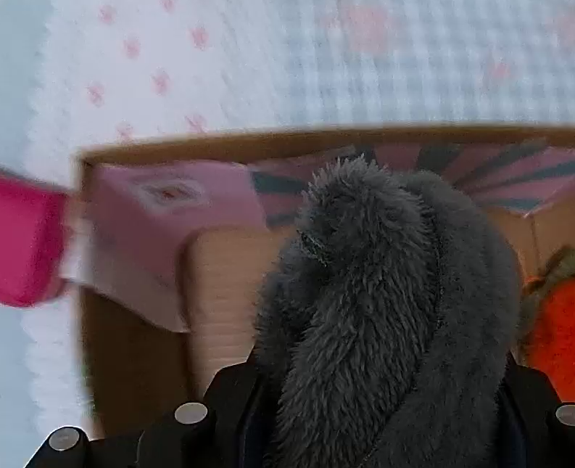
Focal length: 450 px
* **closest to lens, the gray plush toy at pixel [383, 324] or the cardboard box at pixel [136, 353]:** the gray plush toy
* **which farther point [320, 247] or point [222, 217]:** point [222, 217]
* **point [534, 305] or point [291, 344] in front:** point [291, 344]
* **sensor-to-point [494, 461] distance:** 7.6 centimetres
